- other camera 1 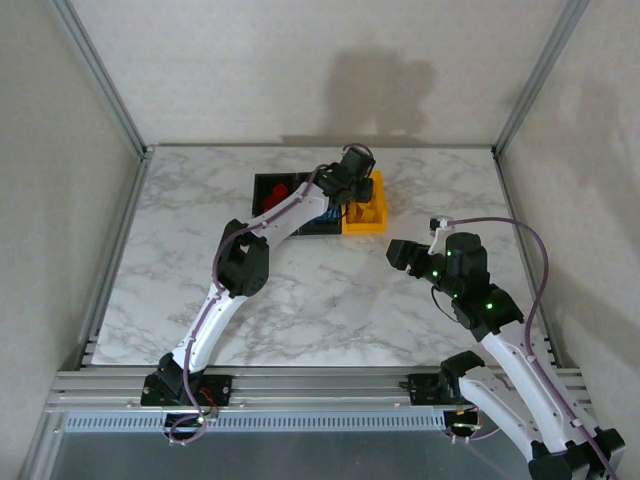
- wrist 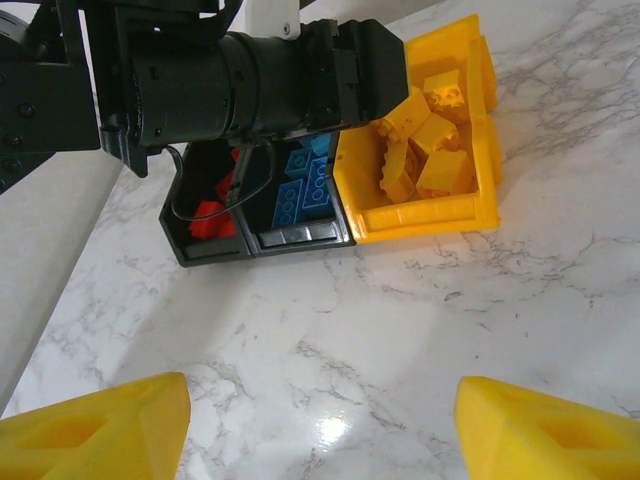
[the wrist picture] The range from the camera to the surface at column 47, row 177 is 0.759 m.
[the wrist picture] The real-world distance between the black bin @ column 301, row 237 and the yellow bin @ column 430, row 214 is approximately 0.127 m.
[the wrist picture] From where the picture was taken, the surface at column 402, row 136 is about 0.363 m away.
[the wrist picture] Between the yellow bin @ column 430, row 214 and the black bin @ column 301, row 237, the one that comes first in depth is the yellow bin.
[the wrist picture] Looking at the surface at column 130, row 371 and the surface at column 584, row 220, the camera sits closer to the surface at column 584, row 220.
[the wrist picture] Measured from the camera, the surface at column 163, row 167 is 0.706 m away.
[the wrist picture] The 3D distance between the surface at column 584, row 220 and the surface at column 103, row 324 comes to 0.602 m.
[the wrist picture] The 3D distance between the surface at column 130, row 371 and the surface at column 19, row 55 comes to 0.427 m.
